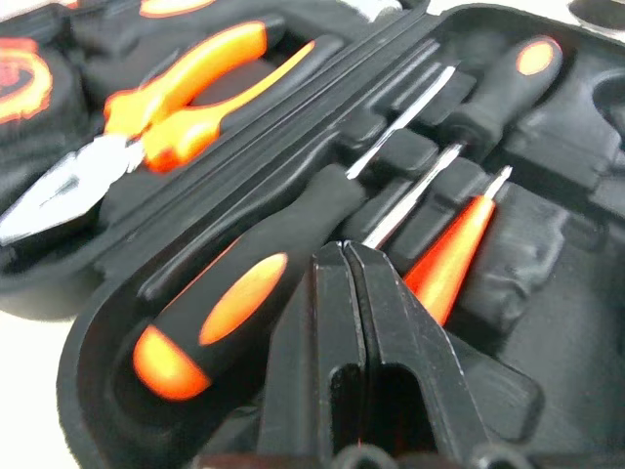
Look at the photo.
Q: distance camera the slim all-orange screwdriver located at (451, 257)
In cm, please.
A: The slim all-orange screwdriver located at (451, 257) sits about 11.0 cm away.
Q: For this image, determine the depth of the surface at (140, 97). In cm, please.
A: Depth: 14.1 cm.
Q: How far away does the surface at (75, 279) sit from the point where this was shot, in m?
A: Depth: 0.101 m.
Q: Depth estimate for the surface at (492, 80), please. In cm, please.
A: Somewhere near 15.7 cm.
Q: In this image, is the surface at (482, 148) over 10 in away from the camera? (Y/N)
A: N.
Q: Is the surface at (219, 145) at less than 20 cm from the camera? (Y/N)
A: Y.
